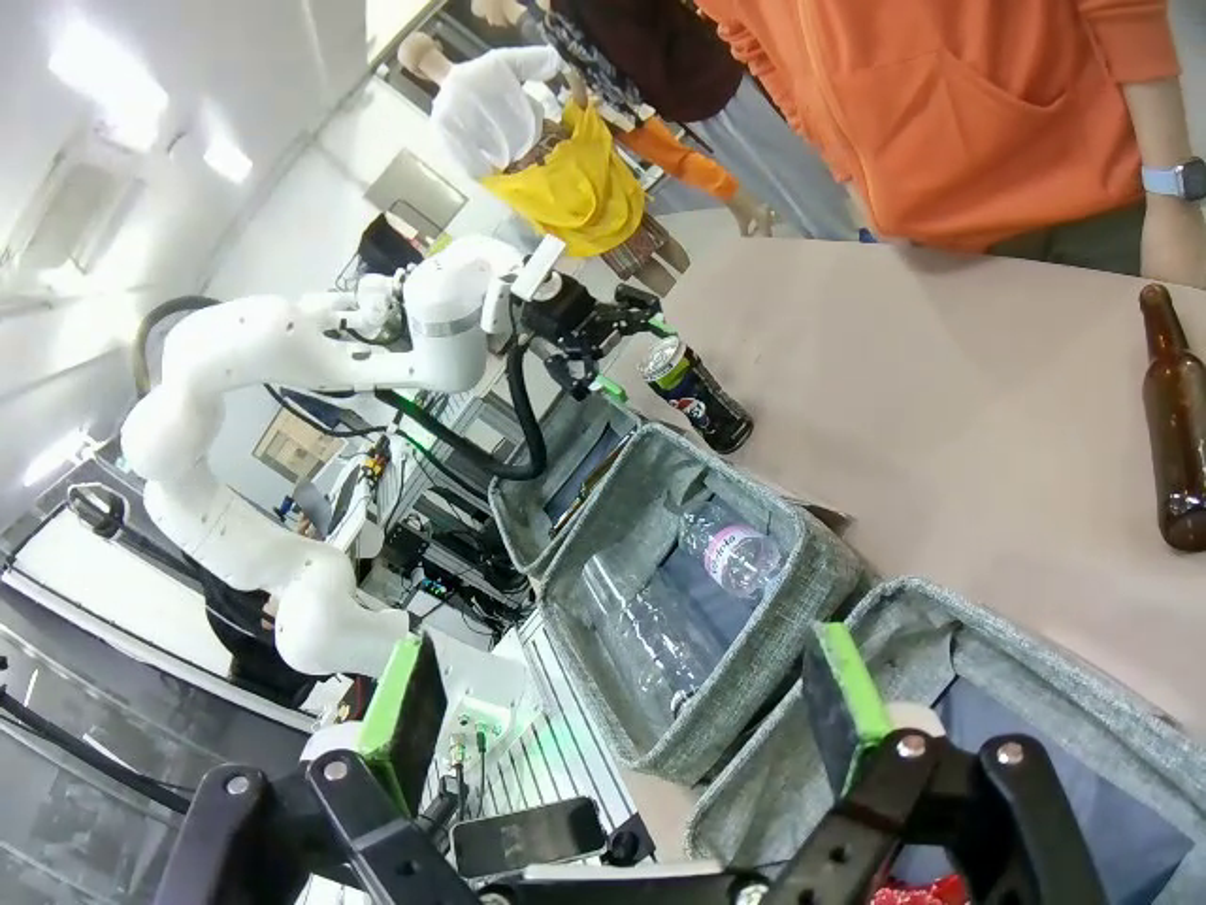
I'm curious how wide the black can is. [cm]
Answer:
4.9 cm
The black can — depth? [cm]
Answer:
68.8 cm
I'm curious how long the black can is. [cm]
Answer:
14.1 cm
